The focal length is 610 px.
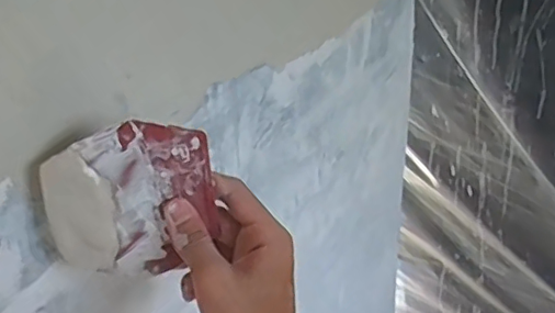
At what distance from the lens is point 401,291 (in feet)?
4.868

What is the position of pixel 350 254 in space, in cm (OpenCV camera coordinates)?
(9.2, 12.3, 77.3)

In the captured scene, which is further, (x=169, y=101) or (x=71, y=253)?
(x=169, y=101)

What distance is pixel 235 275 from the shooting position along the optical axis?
13.45 inches

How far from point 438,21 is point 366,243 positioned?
33.5 cm

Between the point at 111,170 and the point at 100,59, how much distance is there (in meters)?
0.070

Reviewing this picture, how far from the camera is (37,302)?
38.7cm

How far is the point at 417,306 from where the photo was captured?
4.860 ft

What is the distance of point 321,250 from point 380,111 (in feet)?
0.591

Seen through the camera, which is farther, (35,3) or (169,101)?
(169,101)

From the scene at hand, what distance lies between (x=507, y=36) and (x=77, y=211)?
0.672 m

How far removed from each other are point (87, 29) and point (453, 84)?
69.5 centimetres

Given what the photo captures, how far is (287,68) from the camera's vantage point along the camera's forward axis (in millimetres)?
542

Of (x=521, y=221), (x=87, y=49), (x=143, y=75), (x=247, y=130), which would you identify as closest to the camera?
(x=87, y=49)

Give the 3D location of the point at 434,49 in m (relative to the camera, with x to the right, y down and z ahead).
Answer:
(0.236, -0.159, 0.914)

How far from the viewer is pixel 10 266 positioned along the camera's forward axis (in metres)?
0.362

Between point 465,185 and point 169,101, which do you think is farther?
point 465,185

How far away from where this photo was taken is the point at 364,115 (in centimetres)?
70.2

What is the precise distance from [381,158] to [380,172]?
19 millimetres

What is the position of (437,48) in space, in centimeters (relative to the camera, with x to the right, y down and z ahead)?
(23.8, -16.0, 91.0)

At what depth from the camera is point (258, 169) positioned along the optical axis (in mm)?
553

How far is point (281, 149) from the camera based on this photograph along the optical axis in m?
0.575

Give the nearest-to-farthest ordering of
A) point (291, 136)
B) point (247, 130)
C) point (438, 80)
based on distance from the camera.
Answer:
point (247, 130) < point (291, 136) < point (438, 80)
